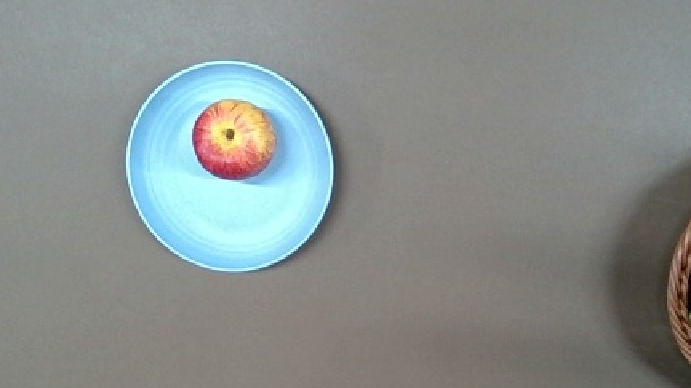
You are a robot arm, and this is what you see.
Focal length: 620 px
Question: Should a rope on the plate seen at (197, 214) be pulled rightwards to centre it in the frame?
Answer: yes

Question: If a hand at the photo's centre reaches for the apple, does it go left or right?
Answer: left

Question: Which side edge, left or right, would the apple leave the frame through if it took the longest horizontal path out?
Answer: right

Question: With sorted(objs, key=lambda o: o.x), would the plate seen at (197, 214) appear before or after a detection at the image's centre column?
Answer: before

